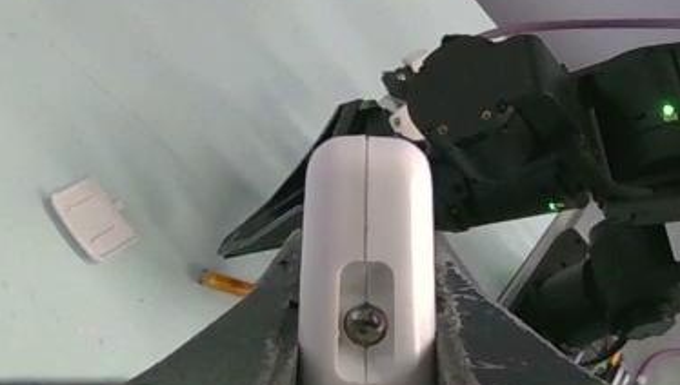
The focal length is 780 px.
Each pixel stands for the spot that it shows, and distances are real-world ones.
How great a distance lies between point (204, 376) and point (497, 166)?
316mm

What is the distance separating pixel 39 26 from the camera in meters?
0.53

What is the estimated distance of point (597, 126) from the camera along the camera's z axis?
1.252 feet

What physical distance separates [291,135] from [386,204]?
51.3 cm

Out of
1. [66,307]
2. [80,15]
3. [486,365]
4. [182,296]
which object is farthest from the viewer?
[80,15]

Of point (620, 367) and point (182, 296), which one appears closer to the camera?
point (182, 296)

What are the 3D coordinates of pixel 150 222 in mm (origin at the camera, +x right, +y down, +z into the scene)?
(-120, 19, 508)

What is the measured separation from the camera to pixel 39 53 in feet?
1.70

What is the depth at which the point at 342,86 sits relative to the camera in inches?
26.03

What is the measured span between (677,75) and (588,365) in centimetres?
34.4

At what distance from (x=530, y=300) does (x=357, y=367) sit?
23.21 inches

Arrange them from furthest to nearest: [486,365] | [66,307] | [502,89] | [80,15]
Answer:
[80,15]
[66,307]
[502,89]
[486,365]

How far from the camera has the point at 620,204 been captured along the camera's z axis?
382 millimetres

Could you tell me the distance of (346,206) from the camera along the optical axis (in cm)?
9.8

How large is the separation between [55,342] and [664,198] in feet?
1.09

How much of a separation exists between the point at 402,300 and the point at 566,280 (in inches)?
22.24

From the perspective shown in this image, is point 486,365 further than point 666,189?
No

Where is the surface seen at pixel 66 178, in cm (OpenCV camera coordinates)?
(-16.7, -0.9, 49.0)

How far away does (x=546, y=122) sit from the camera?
366mm

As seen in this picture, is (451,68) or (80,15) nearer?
(451,68)

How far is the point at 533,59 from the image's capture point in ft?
1.17

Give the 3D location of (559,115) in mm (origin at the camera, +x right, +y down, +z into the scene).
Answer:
(103, -36, 360)

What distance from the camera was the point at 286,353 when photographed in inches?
3.71
